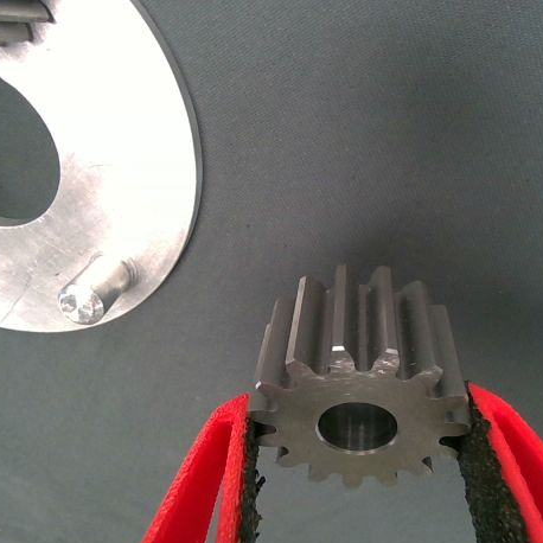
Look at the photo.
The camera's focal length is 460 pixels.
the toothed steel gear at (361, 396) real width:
4 cm
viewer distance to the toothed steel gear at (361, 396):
8 cm
